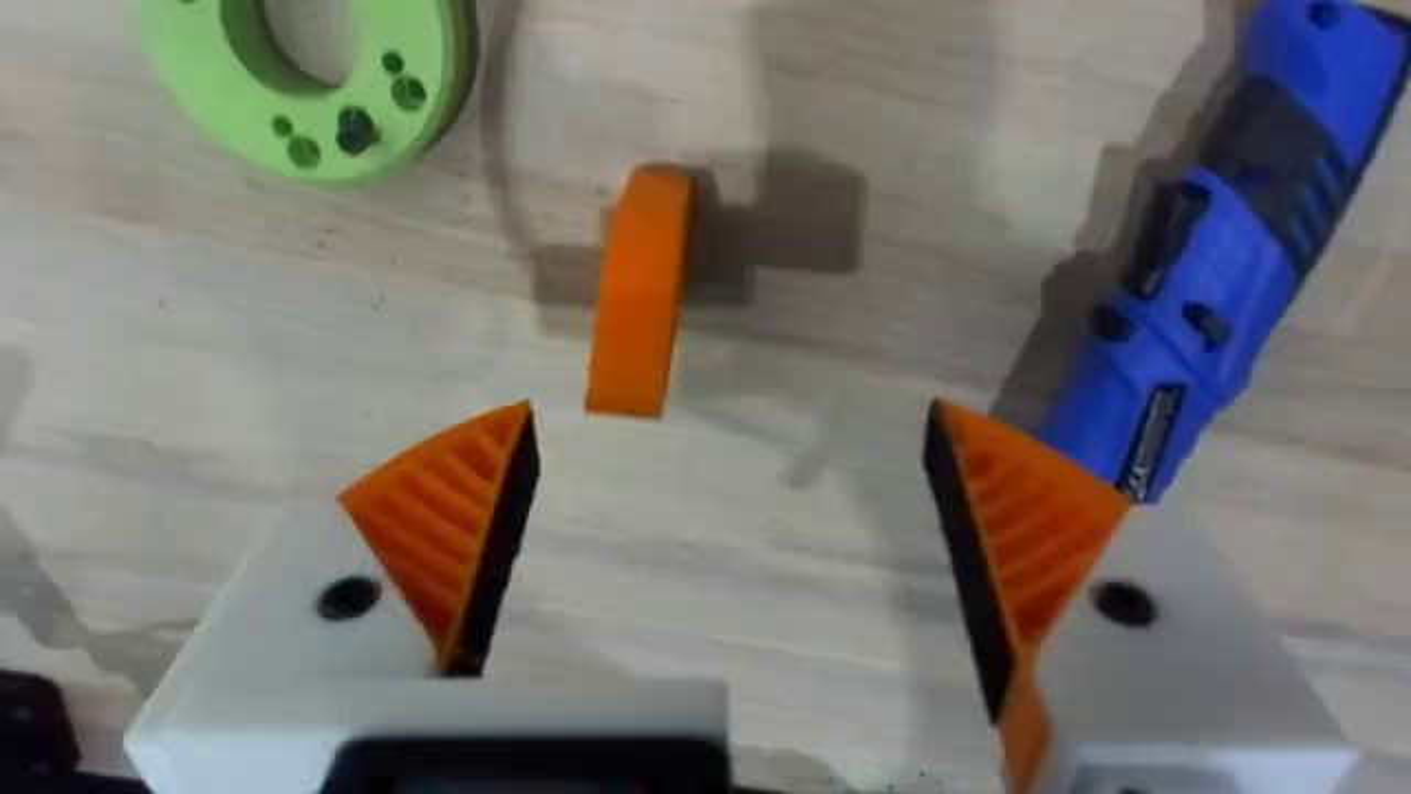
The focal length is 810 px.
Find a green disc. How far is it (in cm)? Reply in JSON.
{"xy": [316, 131], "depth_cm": 23.5}
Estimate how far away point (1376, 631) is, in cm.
34.7
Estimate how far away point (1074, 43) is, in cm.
23.8
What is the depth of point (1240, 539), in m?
0.33
